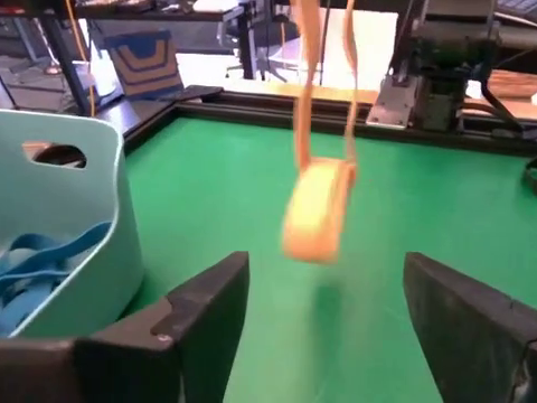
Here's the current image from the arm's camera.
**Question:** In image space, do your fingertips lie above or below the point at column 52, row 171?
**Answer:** below

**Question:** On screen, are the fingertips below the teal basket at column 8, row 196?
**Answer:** yes

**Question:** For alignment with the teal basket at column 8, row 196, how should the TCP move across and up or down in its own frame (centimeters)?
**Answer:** 24.8 cm to the left; 3.9 cm down

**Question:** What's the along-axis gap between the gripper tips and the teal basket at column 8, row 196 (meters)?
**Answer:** roughly 0.183 m

